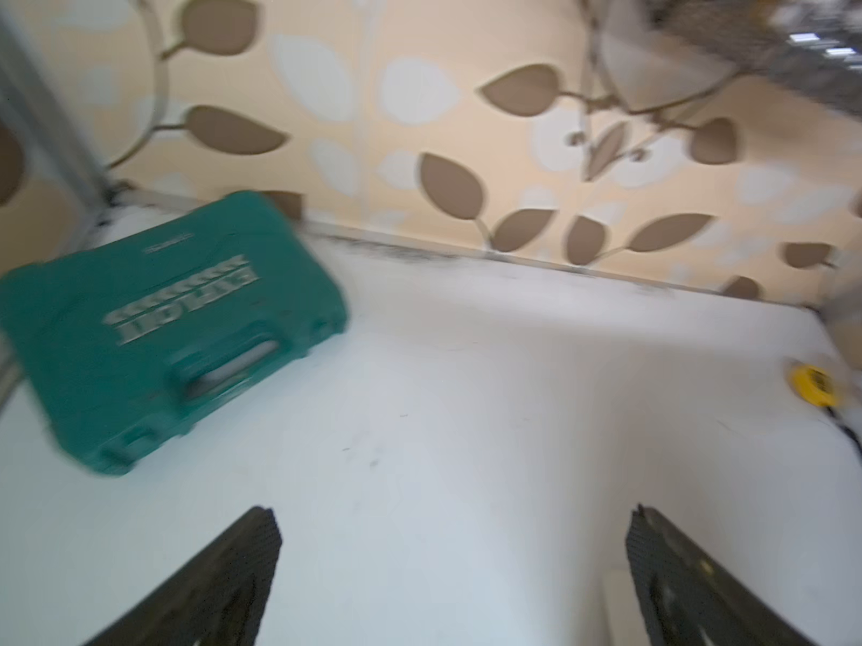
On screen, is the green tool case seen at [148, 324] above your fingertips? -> yes
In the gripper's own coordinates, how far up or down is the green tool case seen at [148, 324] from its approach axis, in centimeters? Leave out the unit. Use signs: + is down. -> 5.7
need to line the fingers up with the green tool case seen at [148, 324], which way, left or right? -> left
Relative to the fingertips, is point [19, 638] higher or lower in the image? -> lower
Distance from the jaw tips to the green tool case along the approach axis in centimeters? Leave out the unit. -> 22.3
